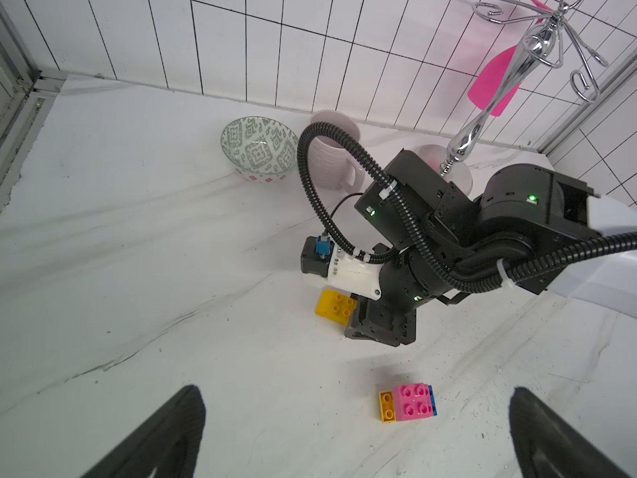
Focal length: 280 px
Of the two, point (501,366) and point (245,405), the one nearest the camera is point (245,405).
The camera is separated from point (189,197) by 44.9 cm.
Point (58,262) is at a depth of 37.4 cm.
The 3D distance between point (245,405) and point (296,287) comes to 14.4 cm.
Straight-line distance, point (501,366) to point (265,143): 51.0 cm.
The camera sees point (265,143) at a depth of 50.0 cm.
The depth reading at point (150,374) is 33.4 cm.
